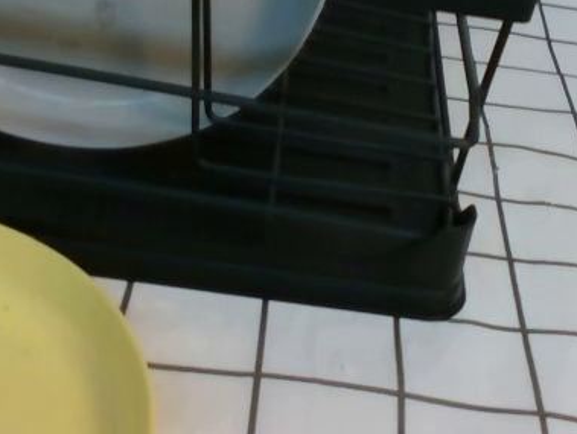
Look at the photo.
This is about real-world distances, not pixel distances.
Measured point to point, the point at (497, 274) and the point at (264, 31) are 14.0 centimeters apart.
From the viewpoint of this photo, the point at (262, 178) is 36.9 centimeters away.
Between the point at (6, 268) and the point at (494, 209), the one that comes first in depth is the point at (6, 268).
